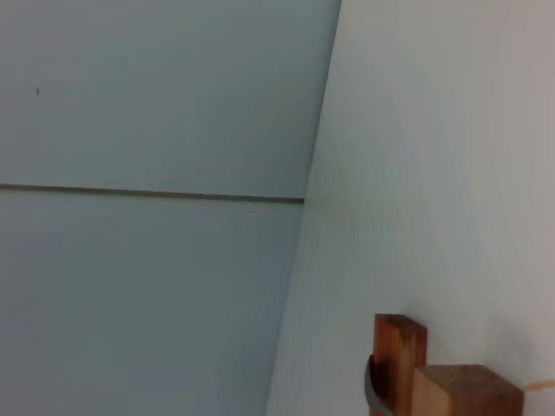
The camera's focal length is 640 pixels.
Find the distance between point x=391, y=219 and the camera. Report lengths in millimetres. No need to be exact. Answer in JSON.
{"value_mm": 368}
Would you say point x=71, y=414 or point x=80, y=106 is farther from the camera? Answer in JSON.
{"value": "point x=71, y=414"}
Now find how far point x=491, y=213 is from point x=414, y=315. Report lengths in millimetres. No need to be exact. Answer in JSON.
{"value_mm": 85}
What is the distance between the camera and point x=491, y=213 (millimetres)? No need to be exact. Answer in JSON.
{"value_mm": 267}
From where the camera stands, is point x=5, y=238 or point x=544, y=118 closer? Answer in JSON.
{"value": "point x=544, y=118"}
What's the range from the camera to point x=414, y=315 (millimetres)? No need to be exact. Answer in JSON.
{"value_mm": 330}
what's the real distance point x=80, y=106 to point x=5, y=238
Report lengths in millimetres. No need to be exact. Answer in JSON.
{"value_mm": 123}
